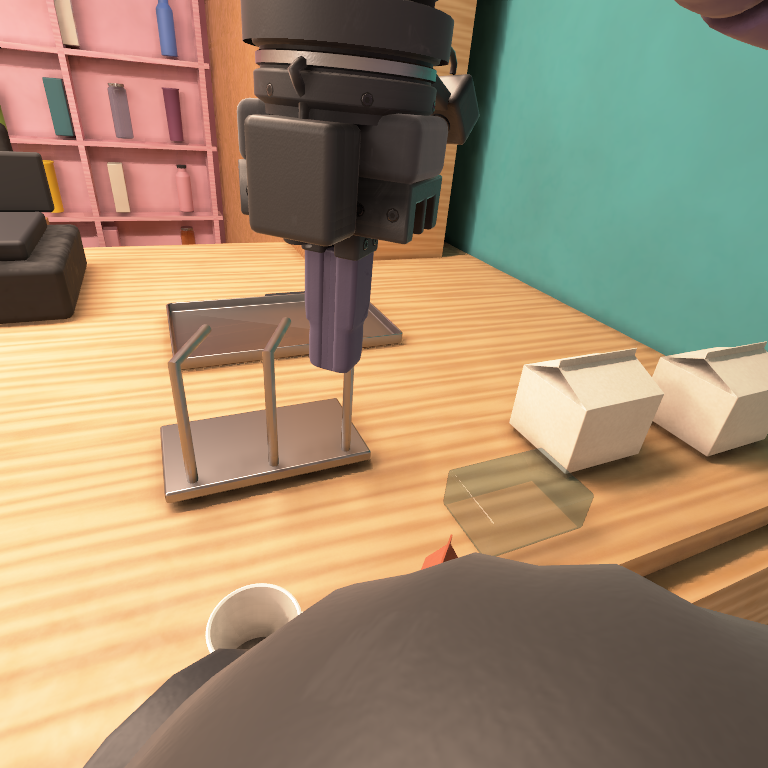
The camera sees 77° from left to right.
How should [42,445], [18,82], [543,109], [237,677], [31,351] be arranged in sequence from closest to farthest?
[237,677] < [42,445] < [31,351] < [543,109] < [18,82]

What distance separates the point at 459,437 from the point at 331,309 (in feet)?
2.411

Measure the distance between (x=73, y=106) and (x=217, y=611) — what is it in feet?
12.153

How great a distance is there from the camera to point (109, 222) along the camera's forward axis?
3.546 m

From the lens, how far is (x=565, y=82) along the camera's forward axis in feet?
4.868

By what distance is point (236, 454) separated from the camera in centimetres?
77.0

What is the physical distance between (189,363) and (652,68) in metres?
1.360

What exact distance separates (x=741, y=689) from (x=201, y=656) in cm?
61.4

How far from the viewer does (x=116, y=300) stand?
1350mm

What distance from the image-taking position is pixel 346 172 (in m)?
0.152

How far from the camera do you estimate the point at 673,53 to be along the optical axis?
1.176 m

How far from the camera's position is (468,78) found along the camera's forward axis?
23.4 centimetres

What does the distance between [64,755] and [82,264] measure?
4.554 ft

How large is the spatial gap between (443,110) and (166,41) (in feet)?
12.504

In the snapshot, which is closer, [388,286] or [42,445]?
[42,445]

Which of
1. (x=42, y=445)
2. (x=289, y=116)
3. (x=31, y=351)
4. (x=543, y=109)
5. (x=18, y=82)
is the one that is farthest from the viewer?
(x=18, y=82)

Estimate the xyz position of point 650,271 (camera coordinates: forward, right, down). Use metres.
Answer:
(1.314, 0.730, -0.308)

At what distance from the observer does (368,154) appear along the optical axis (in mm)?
158

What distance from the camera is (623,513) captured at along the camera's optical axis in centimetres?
76.3

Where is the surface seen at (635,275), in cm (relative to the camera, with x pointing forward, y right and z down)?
(135.8, 71.2, -30.7)

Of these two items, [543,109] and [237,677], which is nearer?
[237,677]

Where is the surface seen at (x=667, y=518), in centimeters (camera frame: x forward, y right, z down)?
(76.1, 45.0, 21.3)

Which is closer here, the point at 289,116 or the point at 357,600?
the point at 357,600
